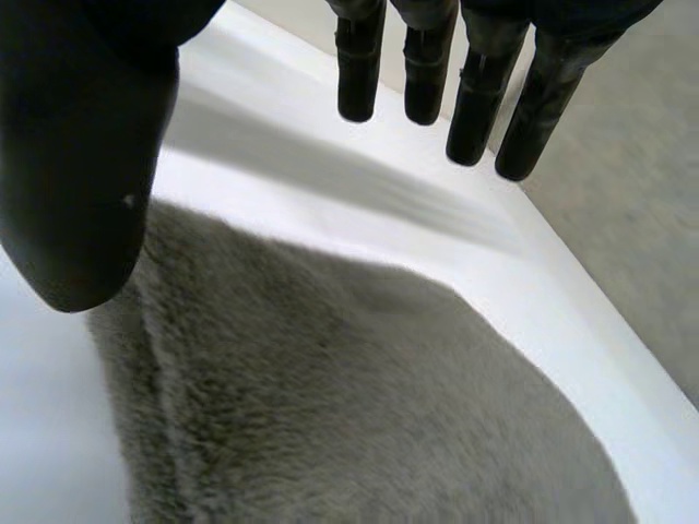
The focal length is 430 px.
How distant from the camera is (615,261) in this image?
2.179 ft

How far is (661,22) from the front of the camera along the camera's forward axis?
26.47 inches

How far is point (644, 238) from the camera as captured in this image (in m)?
0.637

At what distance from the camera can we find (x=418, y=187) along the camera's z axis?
502 millimetres

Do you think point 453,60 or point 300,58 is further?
point 453,60

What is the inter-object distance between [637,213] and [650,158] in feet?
0.282

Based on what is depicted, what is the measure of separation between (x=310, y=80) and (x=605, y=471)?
51.2cm

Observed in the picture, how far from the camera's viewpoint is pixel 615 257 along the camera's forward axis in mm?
666

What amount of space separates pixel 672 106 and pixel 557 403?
55.1 cm

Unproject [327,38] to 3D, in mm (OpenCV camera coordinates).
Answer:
(-29, -344, 669)

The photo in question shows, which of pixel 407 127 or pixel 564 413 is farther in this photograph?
pixel 407 127

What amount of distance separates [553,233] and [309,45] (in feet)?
1.653

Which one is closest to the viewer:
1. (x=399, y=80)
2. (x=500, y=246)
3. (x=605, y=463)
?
(x=605, y=463)

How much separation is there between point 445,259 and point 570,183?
46.4cm

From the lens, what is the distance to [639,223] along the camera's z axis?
0.647m

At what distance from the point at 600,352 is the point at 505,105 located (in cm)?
57.4

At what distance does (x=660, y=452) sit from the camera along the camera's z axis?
40.4 centimetres

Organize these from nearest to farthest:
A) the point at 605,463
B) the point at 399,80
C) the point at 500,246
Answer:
the point at 605,463, the point at 500,246, the point at 399,80

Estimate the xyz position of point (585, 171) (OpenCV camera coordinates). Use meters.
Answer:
(0.408, -0.147, 0.725)

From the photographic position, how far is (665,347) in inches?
23.32

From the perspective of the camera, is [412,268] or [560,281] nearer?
[412,268]

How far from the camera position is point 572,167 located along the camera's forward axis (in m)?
0.746

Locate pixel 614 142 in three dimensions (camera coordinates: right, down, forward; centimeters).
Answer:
(43.9, -18.9, 69.6)
